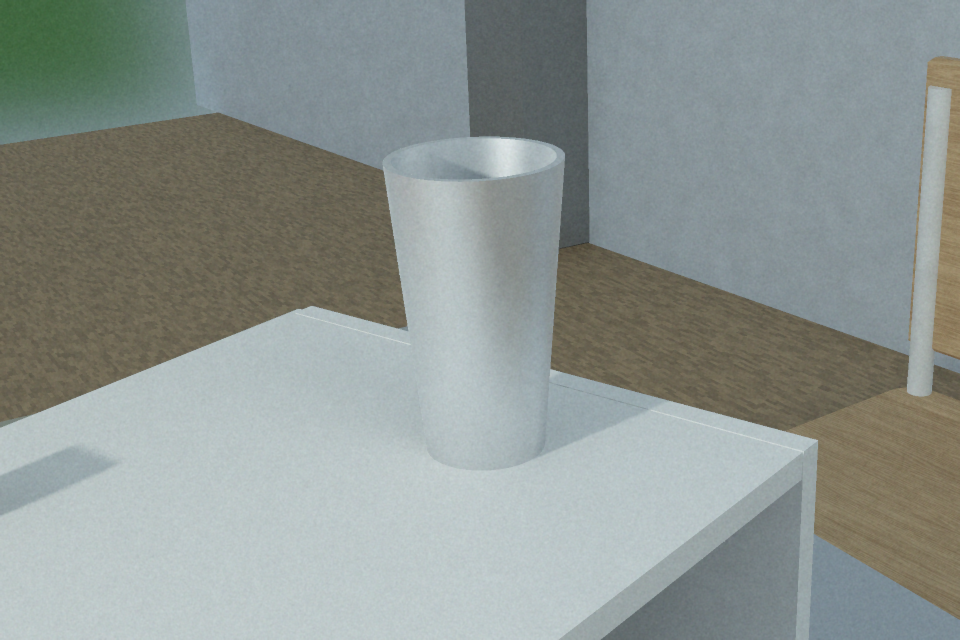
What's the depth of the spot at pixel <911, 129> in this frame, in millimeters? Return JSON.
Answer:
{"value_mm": 2836}
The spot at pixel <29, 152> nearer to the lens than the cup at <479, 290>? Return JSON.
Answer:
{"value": false}
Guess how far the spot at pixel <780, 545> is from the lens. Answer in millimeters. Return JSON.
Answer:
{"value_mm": 561}
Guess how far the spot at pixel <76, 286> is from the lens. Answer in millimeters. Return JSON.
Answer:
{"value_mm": 3619}
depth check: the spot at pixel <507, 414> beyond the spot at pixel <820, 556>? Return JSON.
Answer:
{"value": false}
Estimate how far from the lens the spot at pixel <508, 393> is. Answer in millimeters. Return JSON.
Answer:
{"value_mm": 525}
